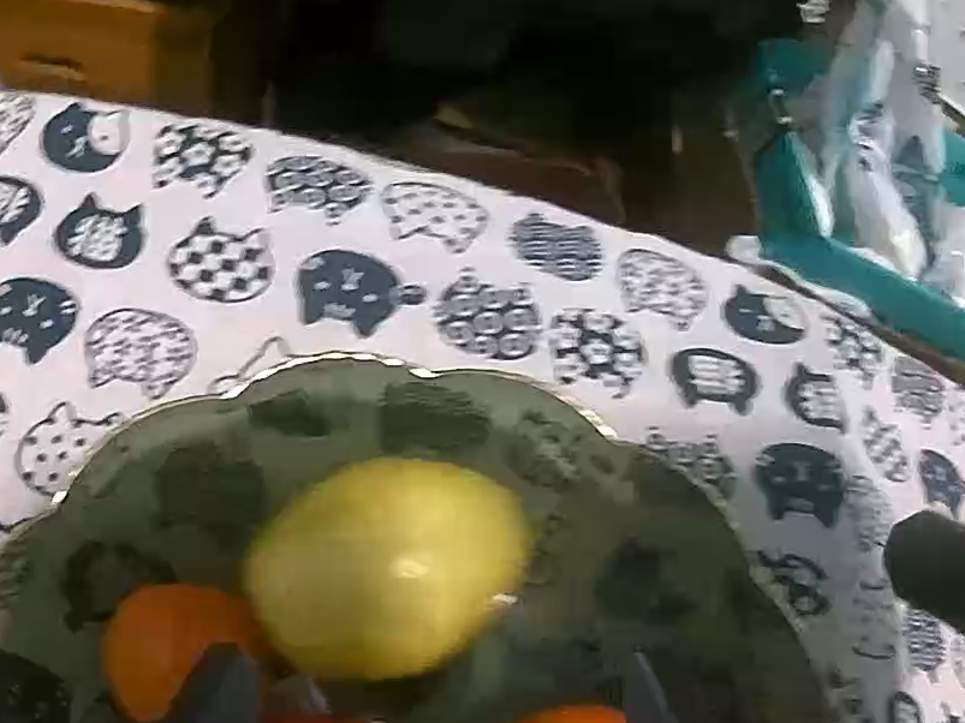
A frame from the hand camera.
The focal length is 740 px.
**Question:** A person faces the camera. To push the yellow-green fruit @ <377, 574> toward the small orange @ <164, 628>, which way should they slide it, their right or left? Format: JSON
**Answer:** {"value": "right"}

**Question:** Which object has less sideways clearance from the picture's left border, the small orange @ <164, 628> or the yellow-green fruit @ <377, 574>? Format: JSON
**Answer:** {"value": "the small orange"}

